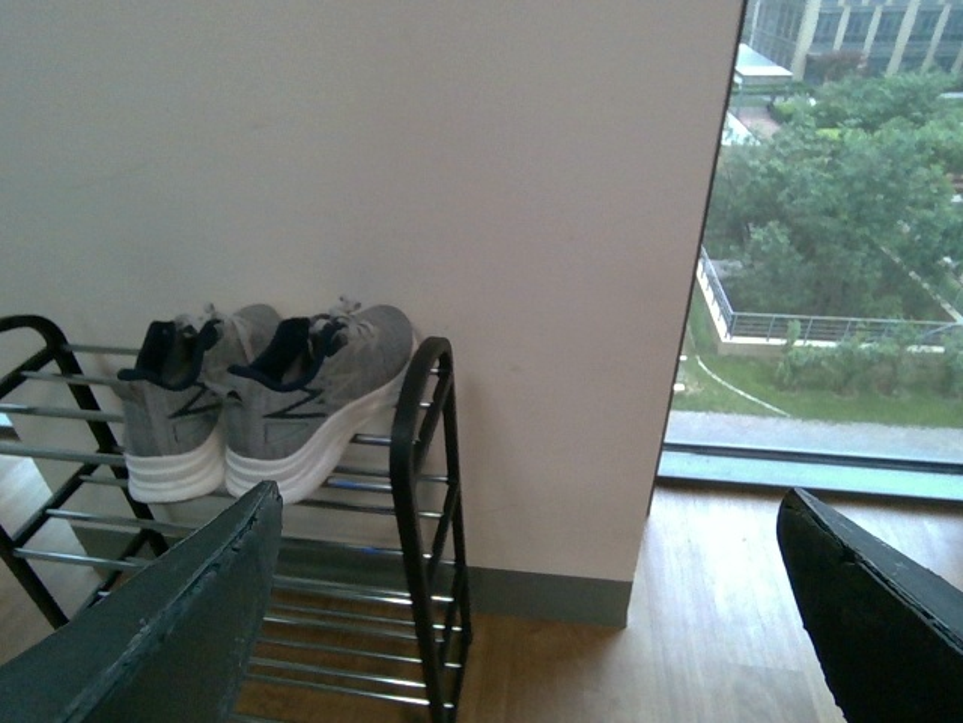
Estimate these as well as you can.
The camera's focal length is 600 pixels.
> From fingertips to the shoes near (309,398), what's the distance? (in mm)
403 millimeters away.
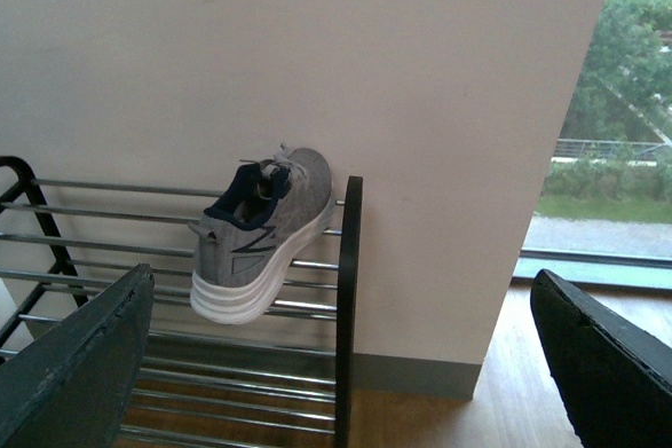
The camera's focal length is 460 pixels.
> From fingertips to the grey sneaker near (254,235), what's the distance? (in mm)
347 millimeters away.
